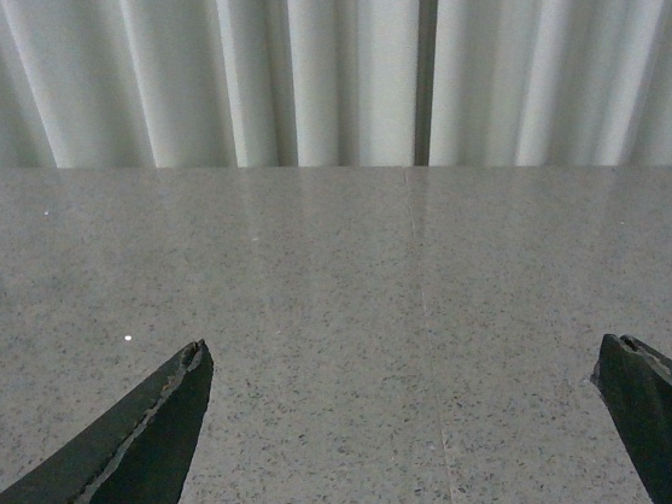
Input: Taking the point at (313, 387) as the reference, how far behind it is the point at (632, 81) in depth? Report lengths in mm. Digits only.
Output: 271
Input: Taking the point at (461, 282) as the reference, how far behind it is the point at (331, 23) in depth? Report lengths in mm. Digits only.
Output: 175
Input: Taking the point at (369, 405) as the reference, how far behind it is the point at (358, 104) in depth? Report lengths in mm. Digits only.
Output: 344
